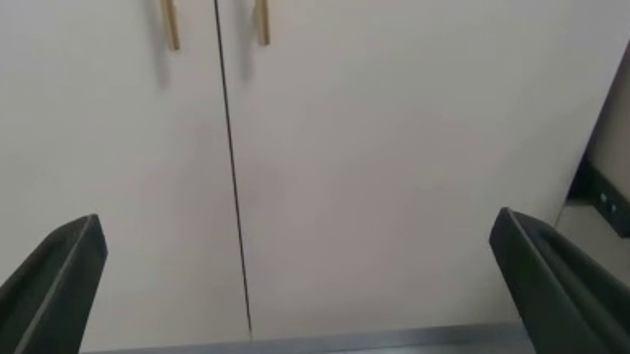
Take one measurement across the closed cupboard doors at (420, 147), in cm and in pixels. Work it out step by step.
Physical size ≈ 40.6 cm
Edge pixels: (235, 147), (583, 147)
Size in the image = 583 - 235 = 348 px
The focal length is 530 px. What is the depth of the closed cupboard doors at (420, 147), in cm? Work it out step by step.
Distance from the camera = focal length × physical size / size in the image = 530 × 40.6 / 348 = 61.8 cm
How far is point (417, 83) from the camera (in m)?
0.538
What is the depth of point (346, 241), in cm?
68.7
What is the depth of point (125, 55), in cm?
49.9
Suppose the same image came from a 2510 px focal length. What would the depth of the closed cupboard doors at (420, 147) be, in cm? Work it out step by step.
Distance from the camera = focal length × physical size / size in the image = 2510 × 40.6 / 348 = 292.8 cm
